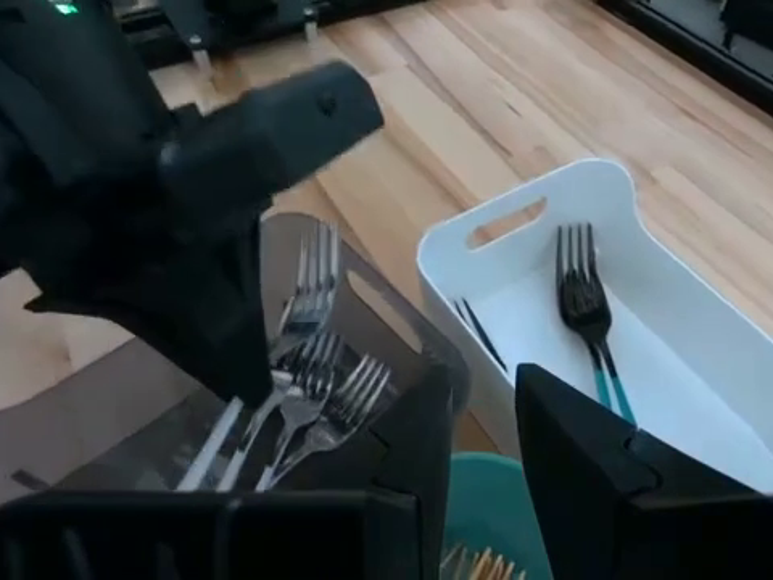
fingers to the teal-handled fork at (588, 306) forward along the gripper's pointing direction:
19cm.
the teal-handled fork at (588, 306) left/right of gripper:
Right.
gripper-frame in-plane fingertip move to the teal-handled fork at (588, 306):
8cm right, then 6cm down.
